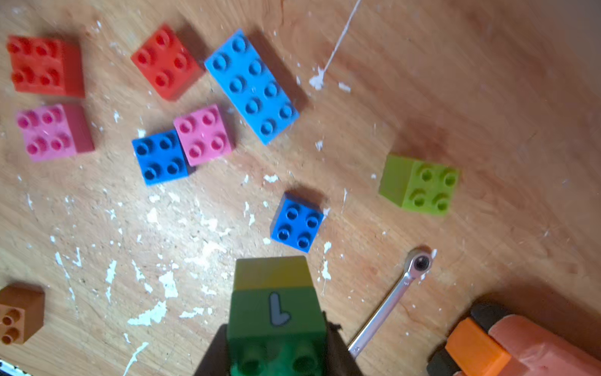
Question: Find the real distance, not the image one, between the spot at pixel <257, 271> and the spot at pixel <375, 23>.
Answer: 181 mm

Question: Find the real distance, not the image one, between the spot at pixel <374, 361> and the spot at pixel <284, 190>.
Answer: 178 mm

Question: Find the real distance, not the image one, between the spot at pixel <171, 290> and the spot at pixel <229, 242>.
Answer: 65 mm

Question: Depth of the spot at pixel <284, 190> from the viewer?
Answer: 205 mm

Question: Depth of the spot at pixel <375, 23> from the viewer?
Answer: 190 mm

